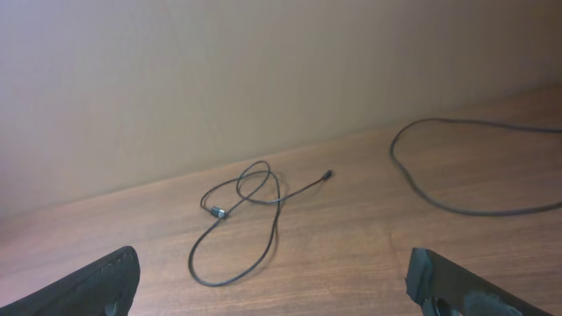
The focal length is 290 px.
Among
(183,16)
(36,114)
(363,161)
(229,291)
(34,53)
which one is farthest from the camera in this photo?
(36,114)

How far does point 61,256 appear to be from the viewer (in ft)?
1.687

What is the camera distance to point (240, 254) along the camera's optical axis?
1.254 ft

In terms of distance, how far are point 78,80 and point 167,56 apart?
8.30 inches

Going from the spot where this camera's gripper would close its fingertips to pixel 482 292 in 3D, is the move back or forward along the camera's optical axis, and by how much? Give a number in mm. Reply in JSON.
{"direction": "back", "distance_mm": 30}

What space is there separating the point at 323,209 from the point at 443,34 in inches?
16.10

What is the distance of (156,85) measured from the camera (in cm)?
60.5

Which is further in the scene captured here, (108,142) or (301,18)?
(108,142)

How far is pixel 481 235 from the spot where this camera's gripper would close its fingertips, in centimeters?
30.3

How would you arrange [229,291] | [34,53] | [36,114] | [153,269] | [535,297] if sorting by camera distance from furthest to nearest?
[36,114]
[34,53]
[153,269]
[229,291]
[535,297]

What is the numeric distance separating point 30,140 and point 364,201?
778 millimetres

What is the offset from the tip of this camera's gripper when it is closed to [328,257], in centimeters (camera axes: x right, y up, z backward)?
(6.0, -8.4, -24.1)

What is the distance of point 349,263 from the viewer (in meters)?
0.319

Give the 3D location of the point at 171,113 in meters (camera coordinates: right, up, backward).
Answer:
(-0.236, 0.097, -0.631)

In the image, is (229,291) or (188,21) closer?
(229,291)

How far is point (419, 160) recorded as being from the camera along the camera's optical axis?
459 millimetres

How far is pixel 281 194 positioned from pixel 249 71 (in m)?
0.264

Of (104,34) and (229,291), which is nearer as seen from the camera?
(229,291)

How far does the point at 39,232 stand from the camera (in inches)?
25.12

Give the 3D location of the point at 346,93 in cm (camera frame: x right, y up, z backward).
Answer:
(14.1, 13.2, -59.1)

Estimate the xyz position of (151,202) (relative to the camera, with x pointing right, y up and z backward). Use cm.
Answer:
(-27.0, -9.6, -60.5)

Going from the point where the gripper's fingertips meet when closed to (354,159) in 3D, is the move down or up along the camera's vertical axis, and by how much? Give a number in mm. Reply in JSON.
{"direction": "up", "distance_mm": 31}

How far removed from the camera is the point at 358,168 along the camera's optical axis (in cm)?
48.7

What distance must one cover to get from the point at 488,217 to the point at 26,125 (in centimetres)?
90.8

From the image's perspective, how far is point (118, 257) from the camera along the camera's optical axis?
0.271 feet

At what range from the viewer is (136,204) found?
618mm

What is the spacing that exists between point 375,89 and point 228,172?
0.355 metres
